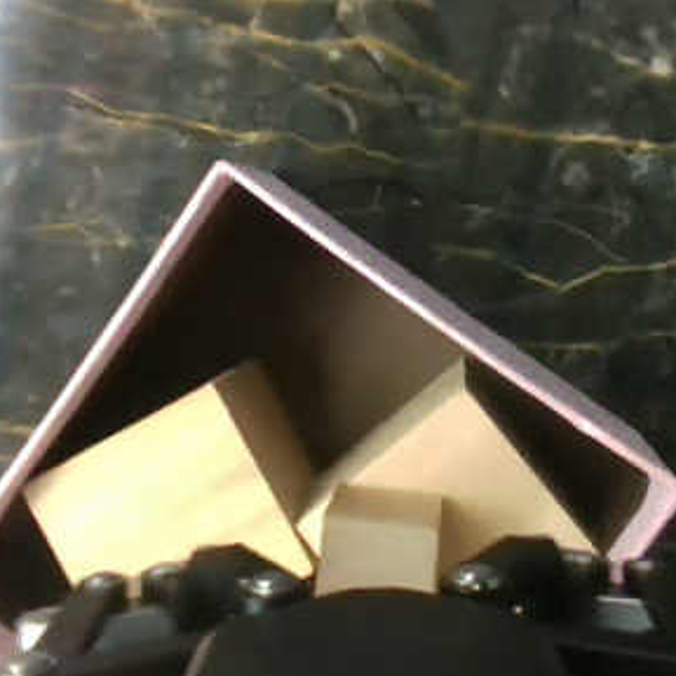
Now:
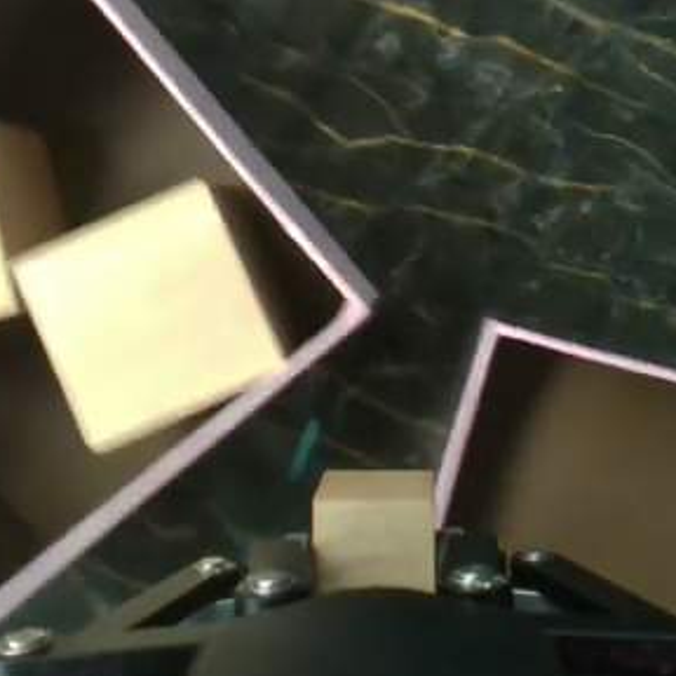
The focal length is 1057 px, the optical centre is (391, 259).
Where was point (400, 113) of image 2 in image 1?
[607, 242]
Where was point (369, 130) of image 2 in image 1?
[580, 267]
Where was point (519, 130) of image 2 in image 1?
out of view
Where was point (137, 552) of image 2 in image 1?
out of view
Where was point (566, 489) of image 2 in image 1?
out of view
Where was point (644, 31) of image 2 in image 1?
out of view
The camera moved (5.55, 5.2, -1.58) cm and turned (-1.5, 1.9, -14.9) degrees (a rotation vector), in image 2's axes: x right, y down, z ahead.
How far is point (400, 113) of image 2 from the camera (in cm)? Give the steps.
In image 1: (607, 242)
Lens distortion: small
With the camera's turn undone = (607, 242) rotated by (1.5, -1.9, 14.9) degrees = (572, 266)
Disparity in x = 572 − 400 = 172 px
Pixels from centre = 572 − 391 = 181 px
Depth = (focal length × move right − pixels from centre × move ahead) ÷ disparity = (1057 × 5.55 − 181 × (-1.58)) ÷ 172 = (5866.35 − (-285.98)) ÷ 172 = 6152.33 ÷ 172 = 35.8 cm
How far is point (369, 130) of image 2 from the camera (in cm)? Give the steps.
In image 1: (580, 267)
Lens distortion: small
With the camera's turn undone = (580, 267) rotated by (1.5, -1.9, 14.9) degrees = (540, 283)
Disparity in x = 540 − 369 = 171 px
Pixels from centre = 540 − 391 = 149 px
Depth = (focal length × move right − pixels from centre × move ahead) ÷ disparity = (1057 × 5.55 − 149 × (-1.58)) ÷ 171 = (5866.35 − (-235.42)) ÷ 171 = 6101.77 ÷ 171 = 35.7 cm
